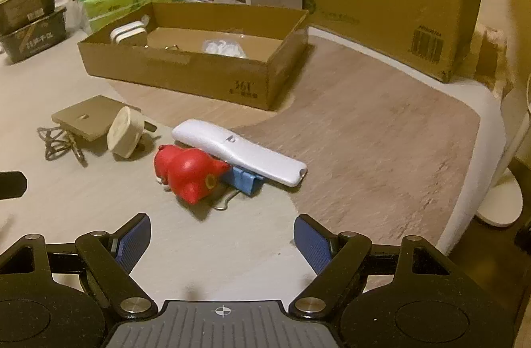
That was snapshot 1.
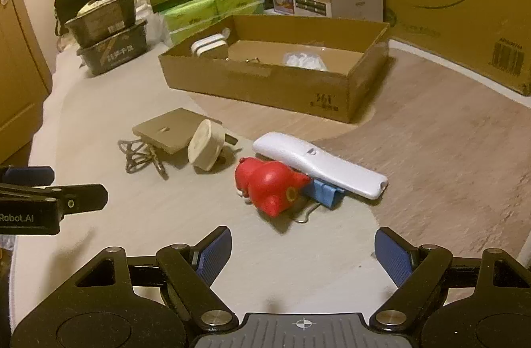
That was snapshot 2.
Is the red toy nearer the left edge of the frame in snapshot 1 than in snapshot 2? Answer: yes
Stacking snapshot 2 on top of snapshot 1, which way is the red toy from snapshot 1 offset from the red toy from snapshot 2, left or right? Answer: left
